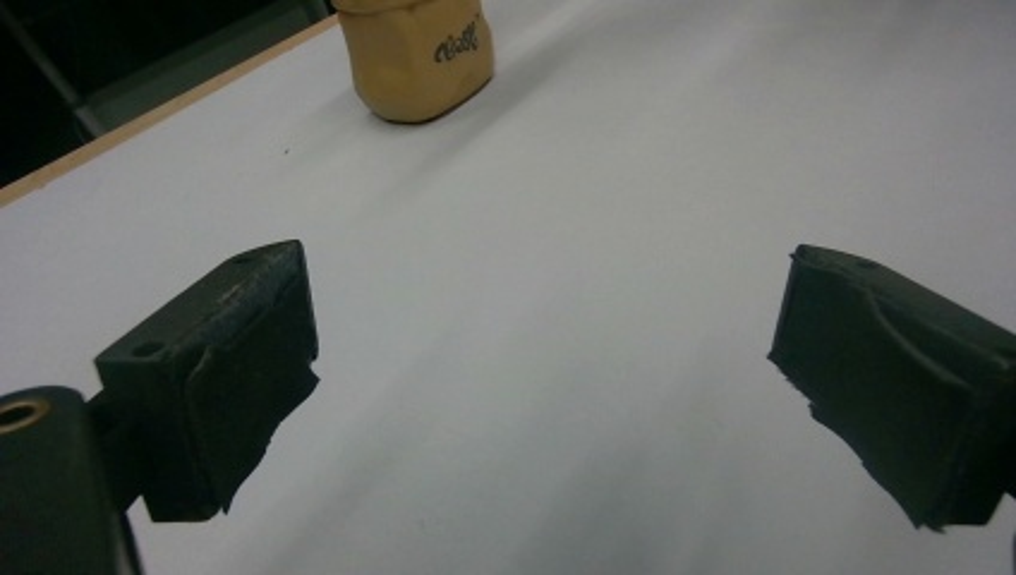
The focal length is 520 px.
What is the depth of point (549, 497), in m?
0.137
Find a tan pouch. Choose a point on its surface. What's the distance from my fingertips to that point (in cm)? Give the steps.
Where the fingertips would meet: at (531, 265), depth ≈ 10.8 cm
Tan pouch: at (418, 41), depth ≈ 26.2 cm
Ahead = object depth − fingertip depth = 26.2 − 10.8 = 15.4 cm
Right of the fingertips ≈ -5.0 cm
Down from the fingertips ≈ -12.0 cm
Straight-line distance = √(ahead² + right² + down²) = √(15.4² + (-5.0)² + (-12.0)²) = 20.2 cm
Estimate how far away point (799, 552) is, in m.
0.117
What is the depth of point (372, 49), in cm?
26.8
